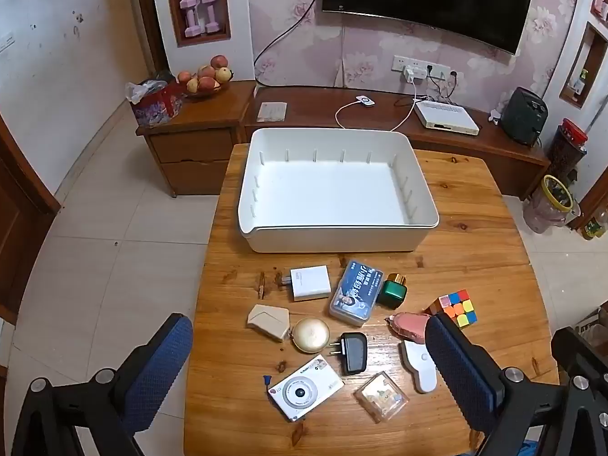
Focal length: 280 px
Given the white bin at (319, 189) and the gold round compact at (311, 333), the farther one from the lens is the white bin.
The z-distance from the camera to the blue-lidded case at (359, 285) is 387 millimeters.
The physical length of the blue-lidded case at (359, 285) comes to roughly 87 millimeters.
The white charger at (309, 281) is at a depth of 397 millimeters.
